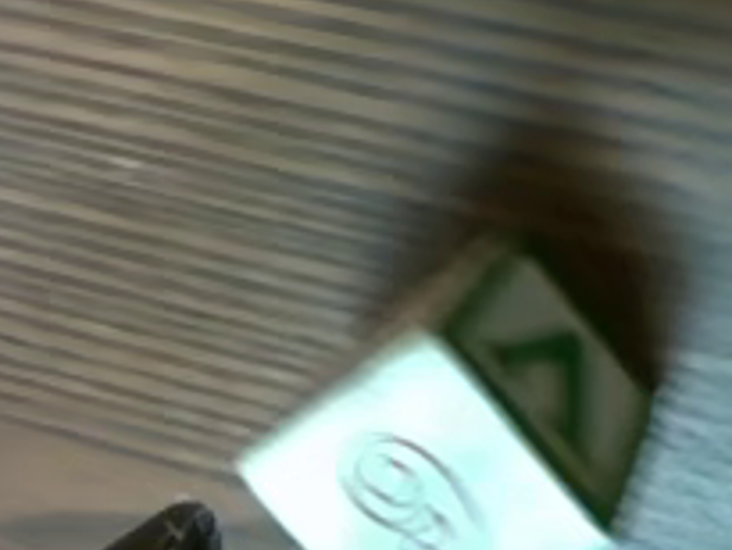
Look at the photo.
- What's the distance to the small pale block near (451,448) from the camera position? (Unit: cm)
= 11.8
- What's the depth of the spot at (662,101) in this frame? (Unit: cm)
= 12.7
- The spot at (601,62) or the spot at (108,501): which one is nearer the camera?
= spot at (601,62)
